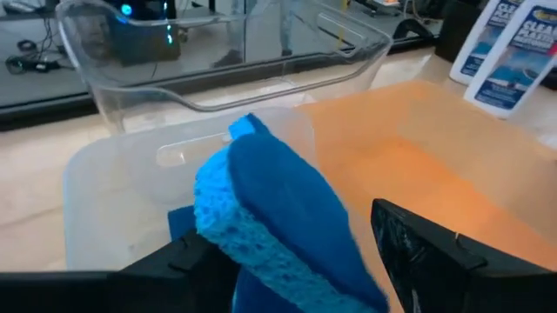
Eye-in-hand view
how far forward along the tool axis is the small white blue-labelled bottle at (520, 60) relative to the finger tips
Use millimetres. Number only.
275

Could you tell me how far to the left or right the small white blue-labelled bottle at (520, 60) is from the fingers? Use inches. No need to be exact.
11 right

